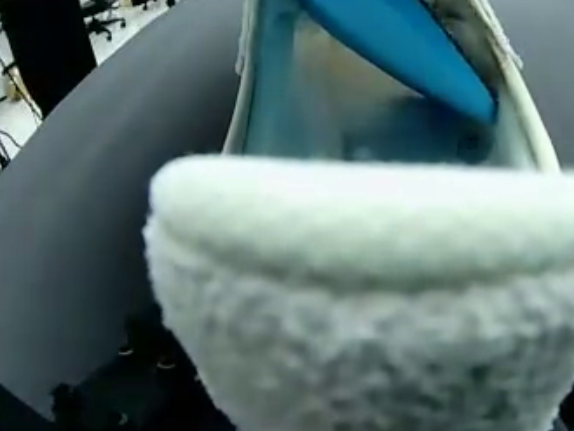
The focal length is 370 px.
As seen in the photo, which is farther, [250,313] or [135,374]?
[135,374]

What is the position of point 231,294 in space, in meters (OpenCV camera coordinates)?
(-0.008, 0.011, 0.049)

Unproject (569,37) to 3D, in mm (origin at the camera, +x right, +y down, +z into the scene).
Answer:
(283, -180, 259)

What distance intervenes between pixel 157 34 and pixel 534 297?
1.630 feet

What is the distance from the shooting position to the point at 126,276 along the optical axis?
17.2 cm

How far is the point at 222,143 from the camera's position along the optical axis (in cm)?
22.8

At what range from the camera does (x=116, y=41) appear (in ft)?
10.22

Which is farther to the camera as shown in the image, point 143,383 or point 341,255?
point 143,383

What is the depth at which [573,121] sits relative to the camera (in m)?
0.18

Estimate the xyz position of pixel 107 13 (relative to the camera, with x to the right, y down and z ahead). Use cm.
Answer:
(-238.3, -221.6, 360.3)

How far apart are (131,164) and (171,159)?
33 millimetres

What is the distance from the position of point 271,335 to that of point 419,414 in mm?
23

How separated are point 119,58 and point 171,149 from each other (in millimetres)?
246

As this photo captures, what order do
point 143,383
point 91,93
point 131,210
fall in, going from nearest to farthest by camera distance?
1. point 143,383
2. point 131,210
3. point 91,93

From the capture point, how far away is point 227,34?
14.47 inches

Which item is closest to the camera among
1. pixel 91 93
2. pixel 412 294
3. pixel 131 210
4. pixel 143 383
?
pixel 412 294

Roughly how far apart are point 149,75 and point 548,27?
42.6 centimetres

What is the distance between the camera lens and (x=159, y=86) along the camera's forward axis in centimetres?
30.6

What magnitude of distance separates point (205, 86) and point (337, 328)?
0.922 feet

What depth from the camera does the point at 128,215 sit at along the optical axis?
20.1 centimetres

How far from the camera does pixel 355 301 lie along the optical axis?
4.4 cm

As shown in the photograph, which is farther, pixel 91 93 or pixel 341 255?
pixel 91 93

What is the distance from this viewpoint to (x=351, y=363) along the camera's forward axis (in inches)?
1.73
